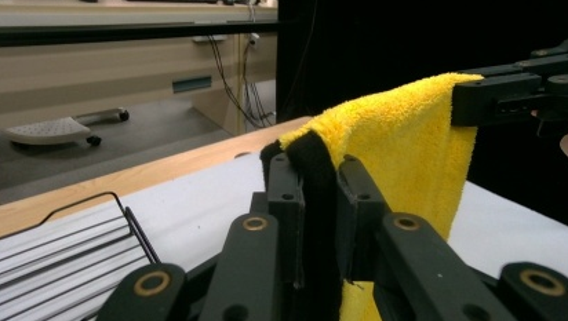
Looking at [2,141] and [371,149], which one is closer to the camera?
[371,149]

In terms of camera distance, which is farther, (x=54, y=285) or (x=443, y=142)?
(x=54, y=285)

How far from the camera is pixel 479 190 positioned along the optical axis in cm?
48.6

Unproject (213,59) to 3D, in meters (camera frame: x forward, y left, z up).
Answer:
(1.514, 0.361, 0.511)

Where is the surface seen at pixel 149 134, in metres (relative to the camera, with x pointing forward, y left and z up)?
(1.803, 0.814, 0.159)

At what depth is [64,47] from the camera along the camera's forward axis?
1.122 meters

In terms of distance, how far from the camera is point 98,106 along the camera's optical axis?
129.2cm

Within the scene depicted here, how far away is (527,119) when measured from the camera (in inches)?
6.11

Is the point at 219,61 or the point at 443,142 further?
the point at 219,61

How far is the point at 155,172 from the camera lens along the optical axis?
49.1cm

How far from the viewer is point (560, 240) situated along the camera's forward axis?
398 millimetres

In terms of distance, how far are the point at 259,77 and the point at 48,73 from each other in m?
0.961

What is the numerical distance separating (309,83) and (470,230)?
1259mm

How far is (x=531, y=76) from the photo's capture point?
5.82 inches

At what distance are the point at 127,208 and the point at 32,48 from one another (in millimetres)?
1133

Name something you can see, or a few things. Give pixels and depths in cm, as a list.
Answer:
- yellow towel (406, 139): 14.1 cm

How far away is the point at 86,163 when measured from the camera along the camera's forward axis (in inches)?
59.00

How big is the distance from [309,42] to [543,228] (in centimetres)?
123.3
